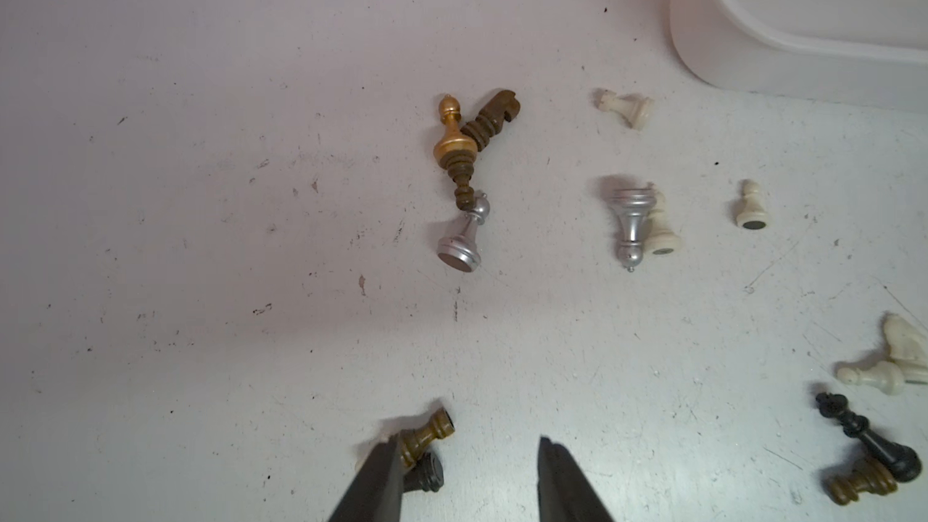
Input: Tell me whether the hand should shift up or down, as the wrist camera sees it, to point at the dark pawn at (423, 479).
Output: Down
Input: gripper has to go left to reach the dark pawn at (423, 479)? Reply YES or NO.
Output: YES
Input: How far do I shift left or right to line up with the black pawn at (896, 456)?
Output: 21.2 centimeters right
Input: How far ahead of the fingertips, in the direction they point, is the black pawn at (896, 456)?
Output: 7.2 centimeters
Input: Would a 4.6 centimeters advance of the TCP along its approach vector fall short of the dark pawn at (423, 479)? Reply YES or NO.
Output: YES
